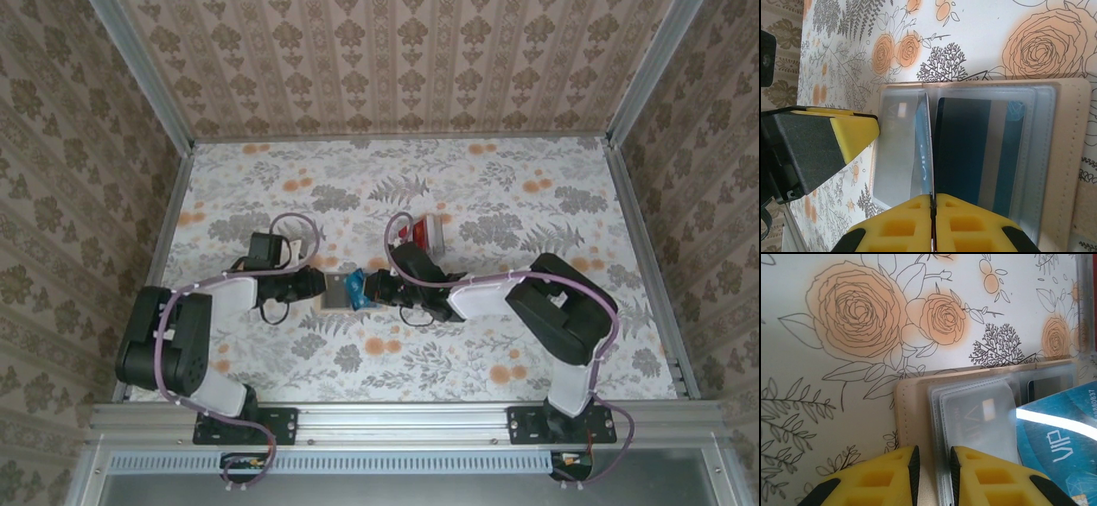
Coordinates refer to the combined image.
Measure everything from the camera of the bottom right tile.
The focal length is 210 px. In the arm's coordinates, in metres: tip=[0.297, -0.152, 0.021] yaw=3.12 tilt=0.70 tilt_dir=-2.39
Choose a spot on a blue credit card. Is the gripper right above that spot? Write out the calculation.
Blue credit card: at (1060, 438)
Where the gripper would land: (929, 452)
Offset right in the picture: about 0.075 m
Offset up in the picture: about 0.001 m
Picture right, in the arm's axes = (cos(yaw), sin(yaw)) = (cos(3.12), sin(3.12)) = (-1.000, 0.022)
Picture up, in the arm's axes = (-sin(yaw), cos(yaw)) = (-0.022, -1.000)
Move = offset right * picture right + offset up * picture up = 0.075 * (-1.000, 0.022) + 0.001 * (-0.022, -1.000) = (-0.075, 0.001) m
Target = tip + move = (0.297, -0.152) + (-0.075, 0.001) = (0.222, -0.151) m
Length of the move = sqrt((-0.075)^2 + 0.001^2) = 0.075 m
Lined up (within 0.02 m)? 0.075 >= 0.02, so no
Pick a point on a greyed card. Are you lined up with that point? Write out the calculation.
Greyed card: at (982, 417)
Where the gripper would land: (929, 452)
Offset right in the picture: about 0.027 m
Offset up in the picture: about 0.016 m
Picture right, in the arm's axes = (cos(yaw), sin(yaw)) = (cos(3.12), sin(3.12)) = (-1.000, 0.022)
Picture up, in the arm's axes = (-sin(yaw), cos(yaw)) = (-0.022, -1.000)
Move = offset right * picture right + offset up * picture up = 0.027 * (-1.000, 0.022) + 0.016 * (-0.022, -1.000) = (-0.027, -0.015) m
Target = tip + move = (0.297, -0.152) + (-0.027, -0.015) = (0.270, -0.167) m
Length of the move = sqrt((-0.027)^2 + (-0.015)^2) = 0.031 m
Lined up (within 0.02 m)? 0.031 >= 0.02, so no
